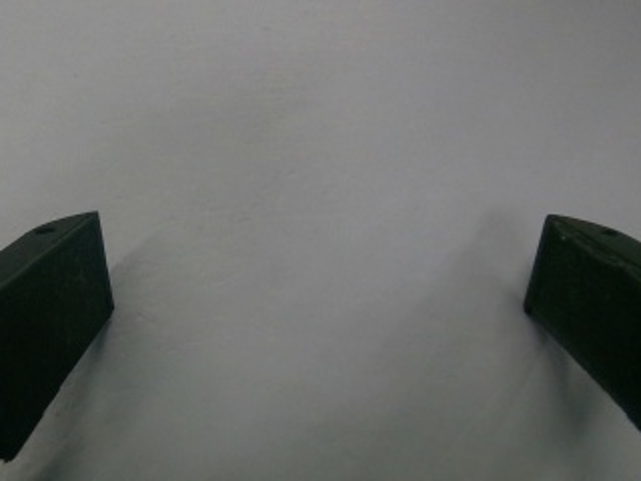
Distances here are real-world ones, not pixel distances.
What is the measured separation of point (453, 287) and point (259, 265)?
0.046 metres

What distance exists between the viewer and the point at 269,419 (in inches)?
3.46

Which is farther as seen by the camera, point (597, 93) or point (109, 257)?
point (597, 93)

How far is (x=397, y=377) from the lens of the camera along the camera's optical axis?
0.094 m

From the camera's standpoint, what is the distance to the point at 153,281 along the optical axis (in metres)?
0.097

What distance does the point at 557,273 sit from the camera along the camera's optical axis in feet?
0.250

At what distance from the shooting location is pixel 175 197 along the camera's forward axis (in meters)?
0.106

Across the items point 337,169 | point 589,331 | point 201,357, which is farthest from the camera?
point 337,169

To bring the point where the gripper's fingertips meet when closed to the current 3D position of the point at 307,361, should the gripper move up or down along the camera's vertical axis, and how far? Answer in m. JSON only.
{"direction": "down", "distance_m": 0.020}

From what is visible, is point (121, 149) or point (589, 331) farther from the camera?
point (121, 149)

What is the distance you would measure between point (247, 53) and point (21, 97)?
0.212 feet

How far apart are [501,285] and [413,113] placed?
0.171 feet

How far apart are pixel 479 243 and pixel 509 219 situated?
1.1 cm

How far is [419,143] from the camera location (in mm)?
119

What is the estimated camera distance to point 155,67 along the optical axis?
0.121 m

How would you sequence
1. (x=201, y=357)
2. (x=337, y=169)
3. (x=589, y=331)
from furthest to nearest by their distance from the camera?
1. (x=337, y=169)
2. (x=201, y=357)
3. (x=589, y=331)

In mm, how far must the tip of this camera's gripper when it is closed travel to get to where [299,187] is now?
22

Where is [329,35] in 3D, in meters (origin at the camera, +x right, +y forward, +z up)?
(0.003, 0.132, 0.062)

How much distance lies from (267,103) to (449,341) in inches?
3.06

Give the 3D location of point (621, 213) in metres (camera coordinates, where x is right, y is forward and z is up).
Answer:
(0.077, 0.116, 0.007)

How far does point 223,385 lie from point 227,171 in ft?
0.173

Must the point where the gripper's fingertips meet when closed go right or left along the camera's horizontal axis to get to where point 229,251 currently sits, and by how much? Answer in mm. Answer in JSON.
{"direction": "left", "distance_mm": 24}

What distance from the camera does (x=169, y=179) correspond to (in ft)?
0.354

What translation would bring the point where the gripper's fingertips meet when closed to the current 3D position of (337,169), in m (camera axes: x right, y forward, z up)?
(0.002, 0.001, 0.025)

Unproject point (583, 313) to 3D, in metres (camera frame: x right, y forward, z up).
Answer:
(0.041, 0.070, -0.011)

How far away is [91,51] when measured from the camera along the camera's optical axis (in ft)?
0.400

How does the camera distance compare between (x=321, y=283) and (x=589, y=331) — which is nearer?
(x=589, y=331)
